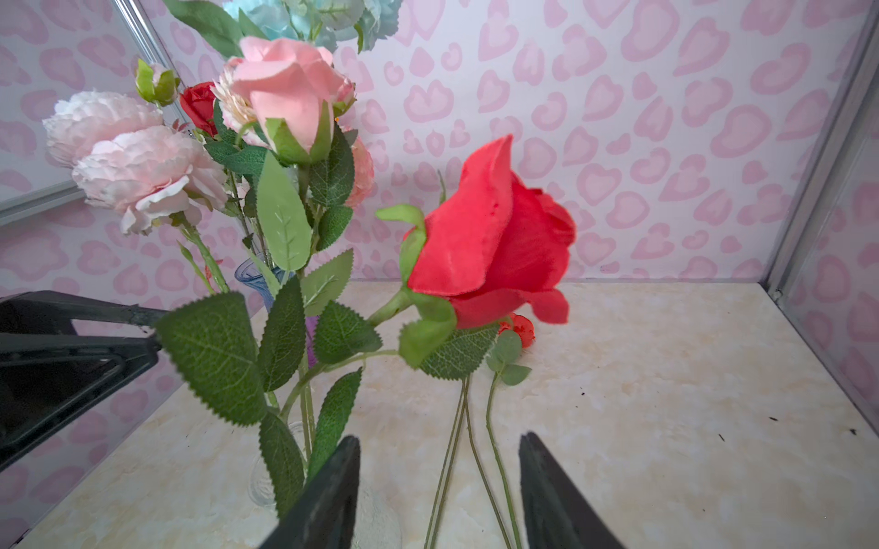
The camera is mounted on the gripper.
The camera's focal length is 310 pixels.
<question>If the red rose @ (x=197, y=99) were moved to the opposite side of the gripper, would it then be to the left of the gripper from the camera's view?</question>
<answer>no</answer>
<question>If this photo were placed immediately to the right of another photo, would the red rose @ (x=197, y=99) be closer to the join than to this photo's outer edge?</question>
<answer>yes</answer>
